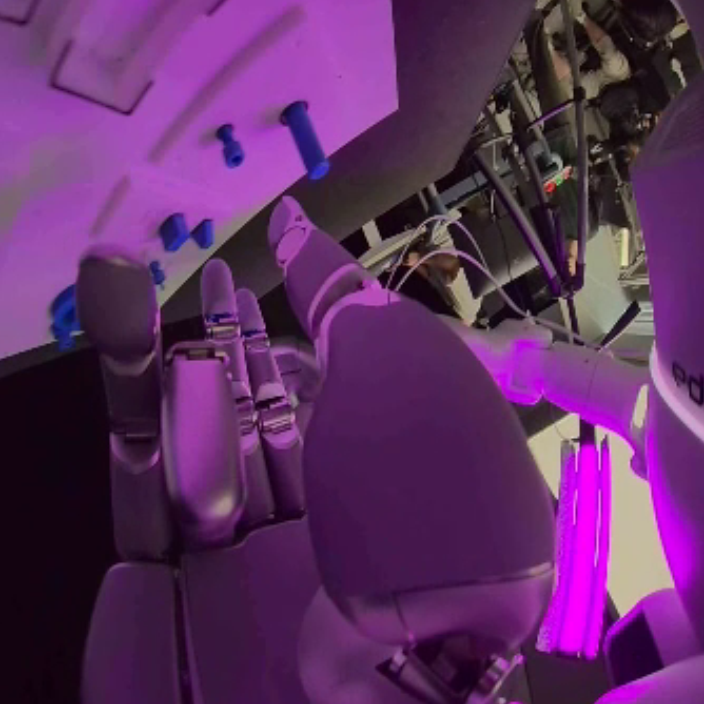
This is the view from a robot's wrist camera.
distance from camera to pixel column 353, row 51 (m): 0.145
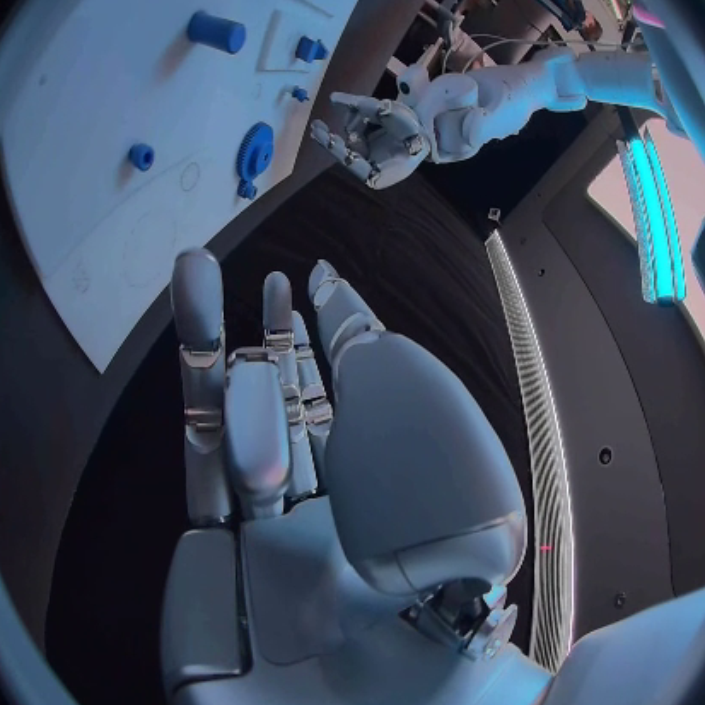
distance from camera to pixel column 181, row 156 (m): 0.130
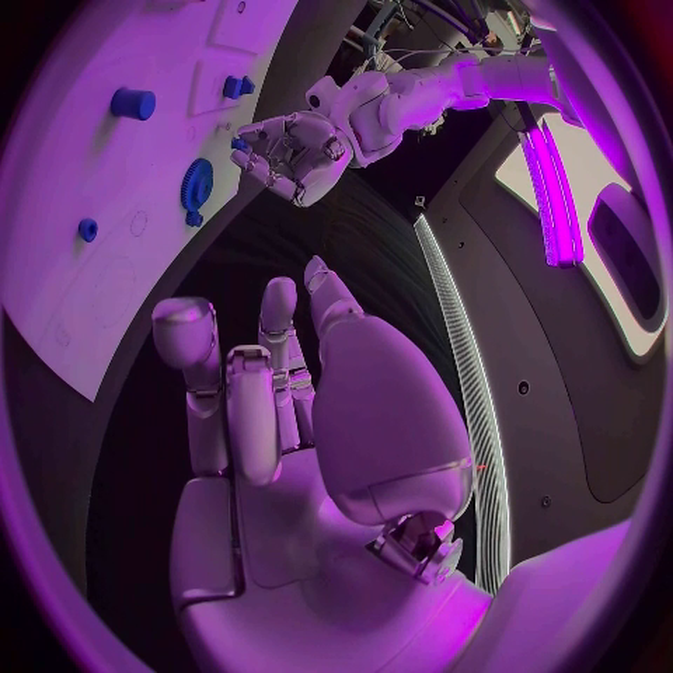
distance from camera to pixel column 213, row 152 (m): 0.187
